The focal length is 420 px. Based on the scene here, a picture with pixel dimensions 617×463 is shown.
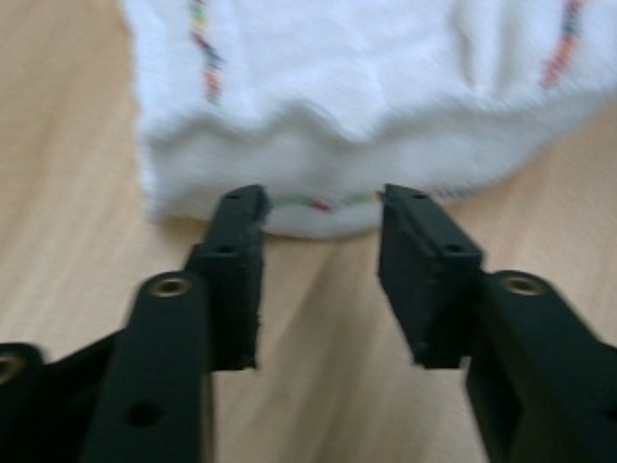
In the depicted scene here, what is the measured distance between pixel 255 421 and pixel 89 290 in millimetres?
66

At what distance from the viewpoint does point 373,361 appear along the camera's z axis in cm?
12.0

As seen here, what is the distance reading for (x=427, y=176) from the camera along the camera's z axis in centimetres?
12.3

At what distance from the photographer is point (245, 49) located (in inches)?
6.48

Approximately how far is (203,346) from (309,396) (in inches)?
2.57

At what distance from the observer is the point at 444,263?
76 millimetres

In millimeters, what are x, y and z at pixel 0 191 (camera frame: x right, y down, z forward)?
(-110, -14, 144)

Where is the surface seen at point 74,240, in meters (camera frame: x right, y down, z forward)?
(-0.078, 0.003, 0.136)

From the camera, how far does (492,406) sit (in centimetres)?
7.1

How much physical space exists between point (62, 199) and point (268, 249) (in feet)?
0.249

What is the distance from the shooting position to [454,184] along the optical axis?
0.413 ft

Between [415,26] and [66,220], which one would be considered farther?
[415,26]

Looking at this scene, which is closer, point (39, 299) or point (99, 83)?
point (39, 299)

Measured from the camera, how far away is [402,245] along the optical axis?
0.299ft

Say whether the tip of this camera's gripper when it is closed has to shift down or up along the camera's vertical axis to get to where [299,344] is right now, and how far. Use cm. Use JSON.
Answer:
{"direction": "down", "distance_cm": 2.7}

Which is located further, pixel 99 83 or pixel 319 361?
pixel 99 83

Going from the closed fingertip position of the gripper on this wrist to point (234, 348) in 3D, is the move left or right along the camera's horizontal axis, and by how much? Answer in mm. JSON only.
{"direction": "left", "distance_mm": 21}

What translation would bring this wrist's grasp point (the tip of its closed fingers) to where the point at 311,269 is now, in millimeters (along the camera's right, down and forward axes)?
(-6, 5, 19)

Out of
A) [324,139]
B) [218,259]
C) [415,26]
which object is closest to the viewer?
[218,259]

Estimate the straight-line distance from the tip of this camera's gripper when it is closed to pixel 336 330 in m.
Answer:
0.025

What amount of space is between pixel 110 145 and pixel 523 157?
14.3 cm

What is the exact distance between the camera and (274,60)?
16.0 centimetres

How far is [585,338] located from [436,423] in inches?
2.45

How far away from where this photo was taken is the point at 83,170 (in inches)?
5.77

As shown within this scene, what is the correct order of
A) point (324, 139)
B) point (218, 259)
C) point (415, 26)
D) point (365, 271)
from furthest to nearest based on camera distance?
point (415, 26) → point (365, 271) → point (324, 139) → point (218, 259)

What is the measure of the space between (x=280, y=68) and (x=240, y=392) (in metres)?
0.114

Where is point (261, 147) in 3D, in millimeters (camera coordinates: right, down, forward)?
(-12, -22, 109)
